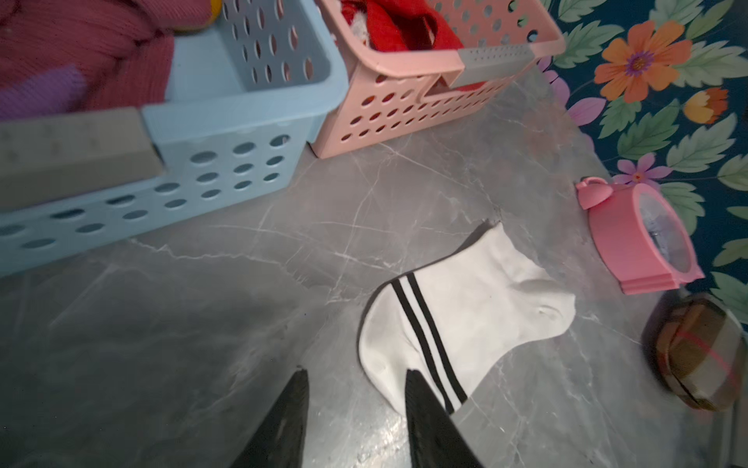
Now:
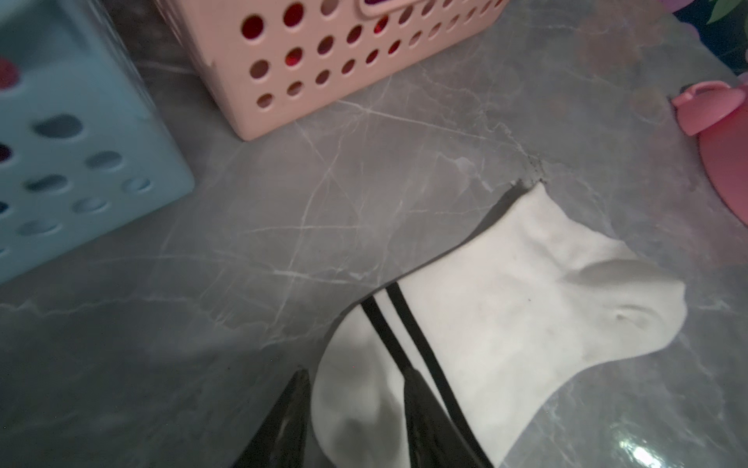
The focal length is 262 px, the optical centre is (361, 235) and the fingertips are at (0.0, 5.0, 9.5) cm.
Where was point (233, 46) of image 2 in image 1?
[354, 107]
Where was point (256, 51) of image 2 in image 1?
[362, 111]
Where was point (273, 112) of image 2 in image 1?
[346, 143]
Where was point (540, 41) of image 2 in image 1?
[503, 128]
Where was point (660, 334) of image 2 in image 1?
[561, 325]
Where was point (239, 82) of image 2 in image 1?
[342, 125]
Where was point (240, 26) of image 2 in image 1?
[364, 99]
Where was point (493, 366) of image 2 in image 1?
[468, 335]
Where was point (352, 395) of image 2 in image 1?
[385, 342]
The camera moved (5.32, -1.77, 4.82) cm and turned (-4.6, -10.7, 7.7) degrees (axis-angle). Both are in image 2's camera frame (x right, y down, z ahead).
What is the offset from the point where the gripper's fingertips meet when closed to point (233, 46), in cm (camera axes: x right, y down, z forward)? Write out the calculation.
In image 1: (354, 107)
Lens distortion: small
With the camera's turn undone = (354, 107) rotated by (4.6, 10.7, -7.7) degrees = (384, 78)
Shift in x = 384 − 233 = 151 px
Pixels from centre = 384 − 361 = 23 px
Depth = (focal length × move right − pixels from centre × move ahead) / shift = (262 × 5.32 − 23 × 4.82) / 151 = (1393.84 − 110.86) / 151 = 1282.98 / 151 = 8.5 cm
Right of the camera ≈ -4.2 cm
Down from the camera ≈ -5.7 cm
Offset = (right, down, depth) − fingertips = (-4.2, -5.7, 8.5) − (0.0, 5.0, 9.5) = (-4.2, -10.7, -1.0) cm
Would closing now pinch that exact spot? no
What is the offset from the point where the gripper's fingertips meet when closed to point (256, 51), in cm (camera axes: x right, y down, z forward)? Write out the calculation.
In image 1: (362, 111)
Lens distortion: small
With the camera's turn undone = (362, 111) rotated by (4.6, 10.7, -7.7) degrees = (393, 80)
Shift in x = 393 − 256 = 137 px
Pixels from centre = 393 − 361 = 32 px
Depth = (focal length × move right − pixels from centre × move ahead) / shift = (262 × 5.32 − 32 × 4.82) / 137 = (1393.84 − 154.24) / 137 = 1239.6 / 137 = 9.0 cm
Right of the camera ≈ -3.6 cm
Down from the camera ≈ -6.0 cm
Offset = (right, down, depth) − fingertips = (-3.6, -6.0, 9.0) − (0.0, 5.0, 9.5) = (-3.6, -11.0, -0.5) cm
Would closing now pinch that exact spot? no
